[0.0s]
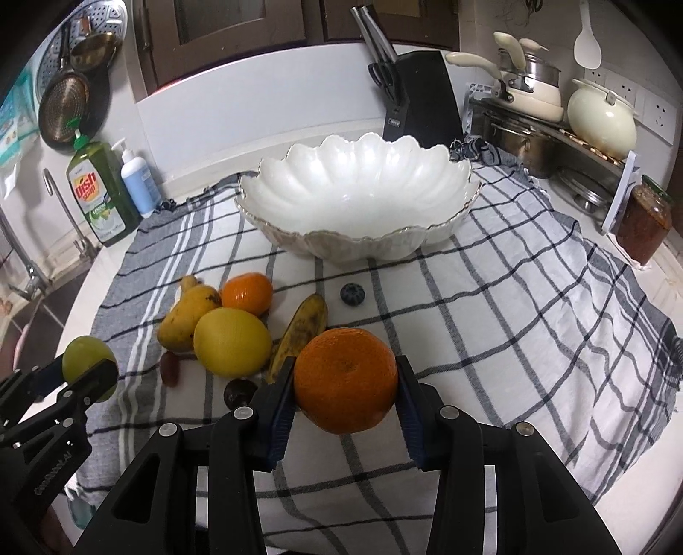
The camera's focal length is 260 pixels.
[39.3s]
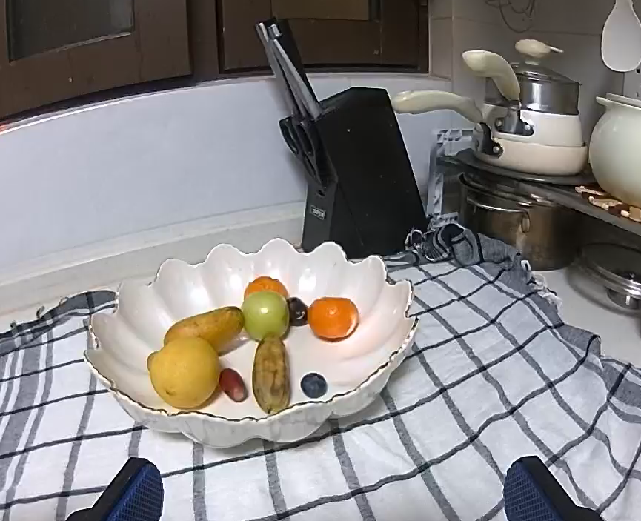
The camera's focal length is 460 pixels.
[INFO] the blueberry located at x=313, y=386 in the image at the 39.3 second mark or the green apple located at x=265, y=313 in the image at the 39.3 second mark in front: blueberry
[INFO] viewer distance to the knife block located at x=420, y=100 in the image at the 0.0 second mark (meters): 0.374
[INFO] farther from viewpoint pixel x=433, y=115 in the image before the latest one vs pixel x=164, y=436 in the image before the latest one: pixel x=433, y=115 in the image before the latest one
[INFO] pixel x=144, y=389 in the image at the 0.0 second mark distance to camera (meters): 0.188
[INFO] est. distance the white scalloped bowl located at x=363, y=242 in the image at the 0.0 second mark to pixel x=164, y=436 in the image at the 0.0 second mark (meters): 0.181
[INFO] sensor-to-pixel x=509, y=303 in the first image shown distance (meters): 0.221
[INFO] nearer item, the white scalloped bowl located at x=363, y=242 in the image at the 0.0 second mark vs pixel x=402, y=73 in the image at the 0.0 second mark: white scalloped bowl located at x=363, y=242 in the image at the 0.0 second mark
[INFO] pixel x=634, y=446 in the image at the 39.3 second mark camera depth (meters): 0.276
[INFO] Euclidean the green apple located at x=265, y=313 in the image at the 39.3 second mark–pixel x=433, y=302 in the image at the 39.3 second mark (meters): 0.207
